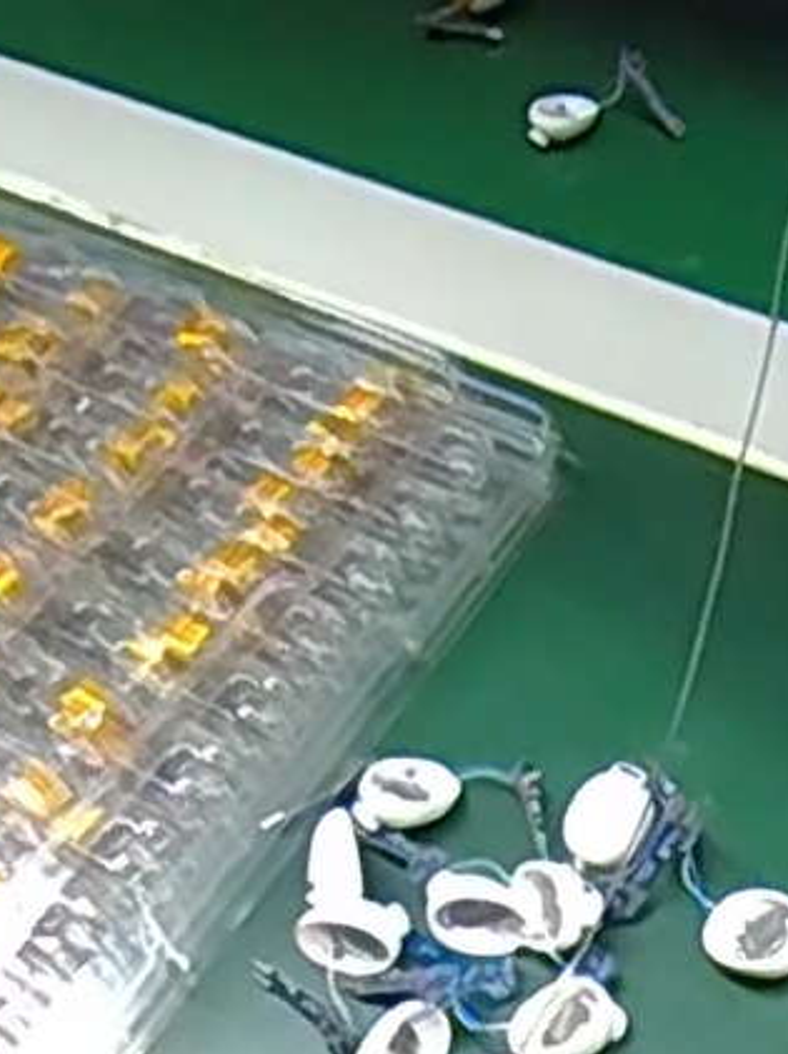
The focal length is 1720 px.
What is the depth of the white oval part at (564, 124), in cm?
46.0
